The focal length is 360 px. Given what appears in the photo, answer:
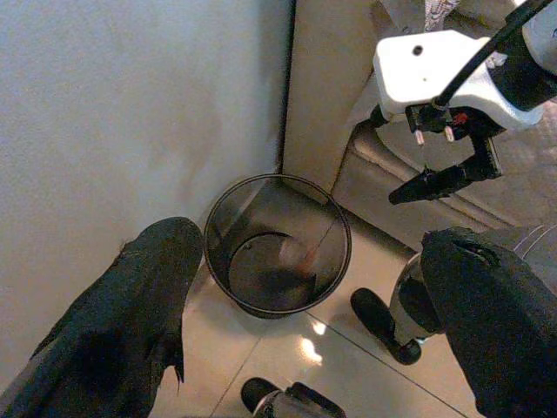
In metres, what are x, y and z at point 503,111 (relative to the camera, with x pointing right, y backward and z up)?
(0.130, -0.207, 0.058)

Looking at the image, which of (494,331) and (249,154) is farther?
(249,154)

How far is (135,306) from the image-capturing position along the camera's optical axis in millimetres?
65

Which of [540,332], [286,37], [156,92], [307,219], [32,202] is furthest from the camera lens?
[307,219]

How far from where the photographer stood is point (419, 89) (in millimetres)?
209

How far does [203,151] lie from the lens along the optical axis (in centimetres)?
50.9

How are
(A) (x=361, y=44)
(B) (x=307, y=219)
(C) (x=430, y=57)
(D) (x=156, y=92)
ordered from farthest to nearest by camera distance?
(B) (x=307, y=219) > (A) (x=361, y=44) > (D) (x=156, y=92) > (C) (x=430, y=57)

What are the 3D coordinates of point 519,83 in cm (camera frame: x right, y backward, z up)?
(13.3, -19.8, 7.2)

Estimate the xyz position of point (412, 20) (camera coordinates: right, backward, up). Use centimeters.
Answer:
(13.5, -36.0, 19.4)

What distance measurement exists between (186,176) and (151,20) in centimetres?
23.0

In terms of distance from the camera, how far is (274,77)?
1.901ft

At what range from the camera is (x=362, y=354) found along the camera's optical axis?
2.614 ft

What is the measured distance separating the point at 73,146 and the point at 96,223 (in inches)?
4.23

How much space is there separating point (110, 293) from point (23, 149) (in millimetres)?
260

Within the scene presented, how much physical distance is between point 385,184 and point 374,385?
42.9 centimetres

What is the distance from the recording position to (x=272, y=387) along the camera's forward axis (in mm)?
704

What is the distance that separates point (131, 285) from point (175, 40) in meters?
0.334

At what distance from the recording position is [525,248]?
1.018 feet

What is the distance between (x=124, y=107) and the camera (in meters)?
0.329

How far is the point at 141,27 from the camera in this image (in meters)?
0.298

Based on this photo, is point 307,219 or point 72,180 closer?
point 72,180

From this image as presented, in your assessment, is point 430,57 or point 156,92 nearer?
point 430,57

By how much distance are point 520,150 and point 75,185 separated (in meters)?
0.552
